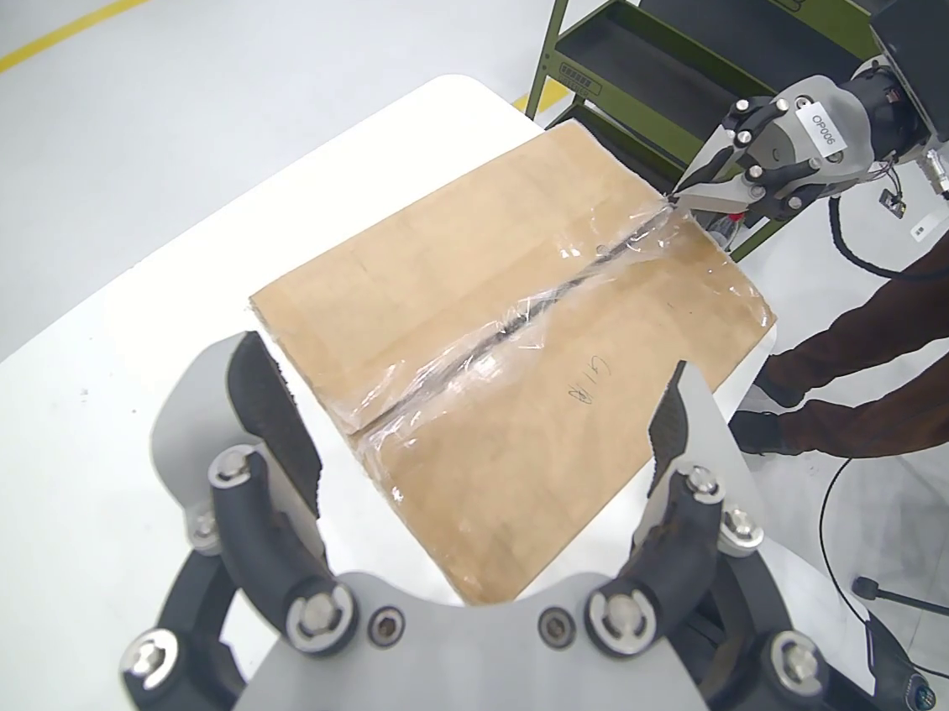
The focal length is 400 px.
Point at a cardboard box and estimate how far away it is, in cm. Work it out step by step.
Pixel: (492, 345)
Edge pixels: (420, 201), (633, 474)
Size in the image = sqrt((633 - 420)**2 + (474 - 201)**2) = 346 px
Actual size ~ 24.0 cm
Depth = focal length * actual size / size in the image = 400 * 24.0 / 346 = 27.7 cm
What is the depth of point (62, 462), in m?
0.344
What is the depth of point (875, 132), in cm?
23.0
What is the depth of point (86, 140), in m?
1.174
